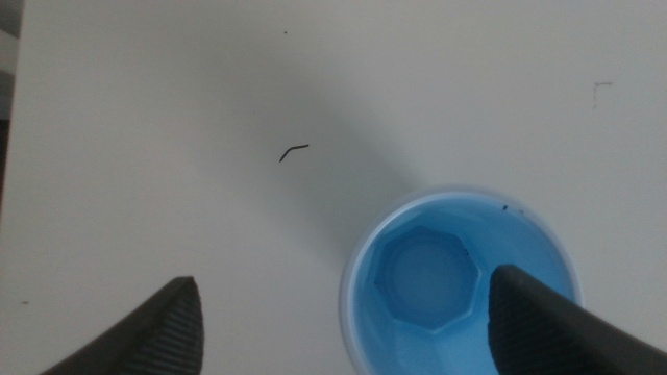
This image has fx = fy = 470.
Next, the distance between the point at (303, 227) and the point at (331, 189).
A. 2.3 centimetres B. 3.8 centimetres
A
What depth does the camera see the point at (331, 189) at?
A. 38.4 centimetres B. 64.5 centimetres C. 22.8 centimetres D. 108.5 centimetres
C
Give me the depth of the point at (363, 110).
A. 100.6 centimetres B. 48.3 centimetres C. 23.2 centimetres
C
How far back from the lens is the point at (202, 166)?
A. 8.3 centimetres B. 13.9 centimetres C. 38.9 centimetres D. 23.3 centimetres
D
